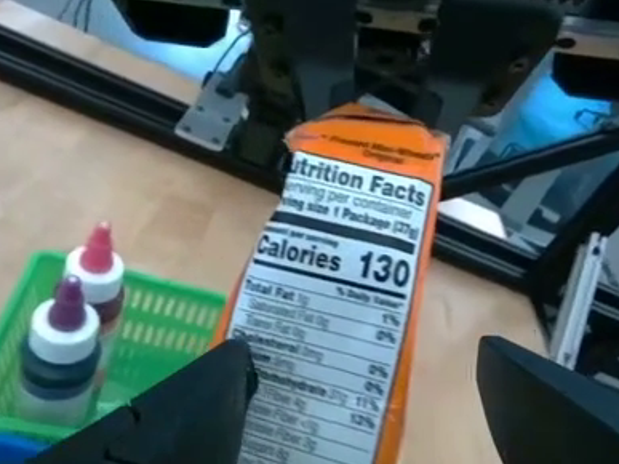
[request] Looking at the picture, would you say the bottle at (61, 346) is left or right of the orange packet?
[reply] left
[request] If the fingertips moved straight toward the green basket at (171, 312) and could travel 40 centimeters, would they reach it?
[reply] Yes.
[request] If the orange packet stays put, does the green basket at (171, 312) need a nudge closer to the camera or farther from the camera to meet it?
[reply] closer
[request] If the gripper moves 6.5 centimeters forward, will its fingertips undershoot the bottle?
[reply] Yes.
